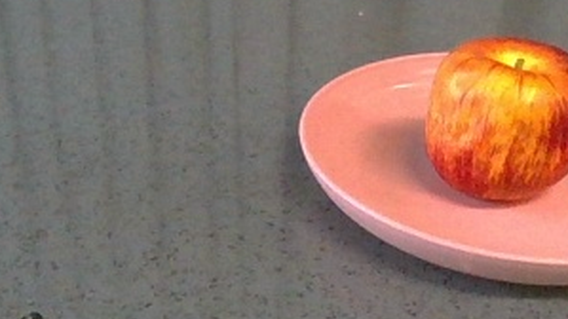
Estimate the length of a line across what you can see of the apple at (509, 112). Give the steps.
Physical span: about 7.2 cm
Edges: (495, 202), (521, 41)
Span in pixels = sqrt((521 - 495)^2 + (202 - 41)^2) = 163 px
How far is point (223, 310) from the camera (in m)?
0.280
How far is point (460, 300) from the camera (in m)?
0.284
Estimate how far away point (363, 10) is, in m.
0.598
